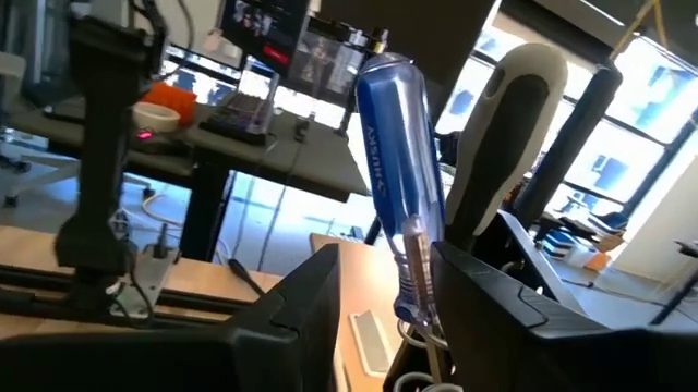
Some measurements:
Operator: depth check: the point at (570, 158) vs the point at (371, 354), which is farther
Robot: point at (570, 158)
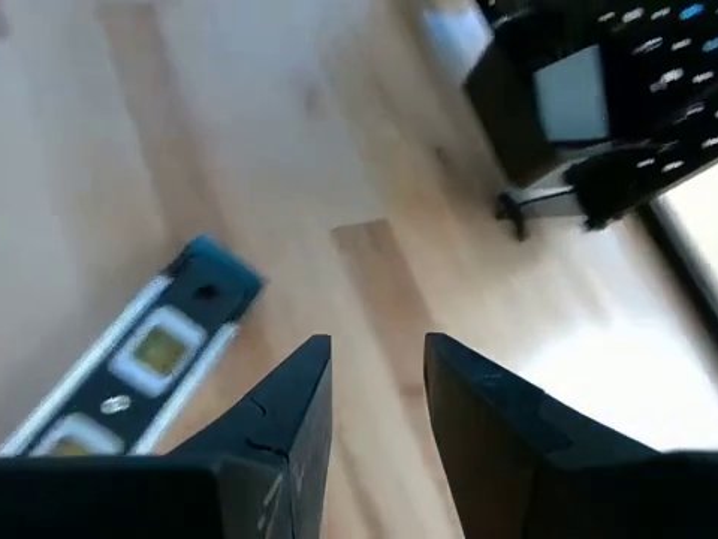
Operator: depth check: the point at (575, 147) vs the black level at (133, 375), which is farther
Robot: point at (575, 147)
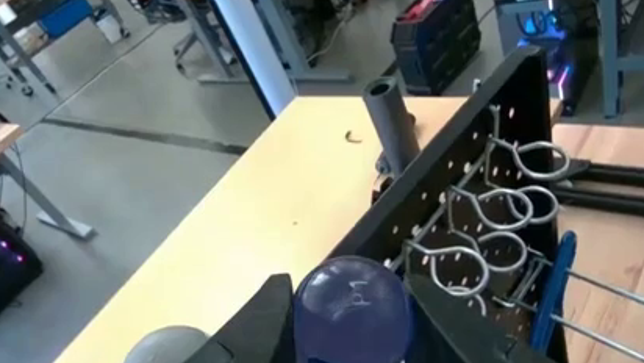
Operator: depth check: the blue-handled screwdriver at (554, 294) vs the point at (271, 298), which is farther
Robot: blue-handled screwdriver at (554, 294)
